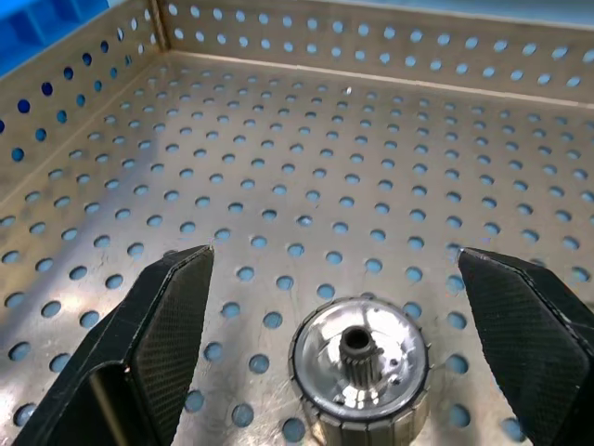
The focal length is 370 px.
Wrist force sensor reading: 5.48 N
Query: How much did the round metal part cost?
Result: I can't tell its cost from the photo.
Query: How far off is the metal roller at (x=359, y=371) from whoever took this picture?
Result: Roughly 10.1 cm
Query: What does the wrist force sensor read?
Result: The wrist force sensor reads 5.48 N.
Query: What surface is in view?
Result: A perforated metal tray
Query: At what distance from the camera does pixel (x=380, y=182) appear?
Result: Roughly 17.1 cm
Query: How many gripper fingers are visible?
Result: Two
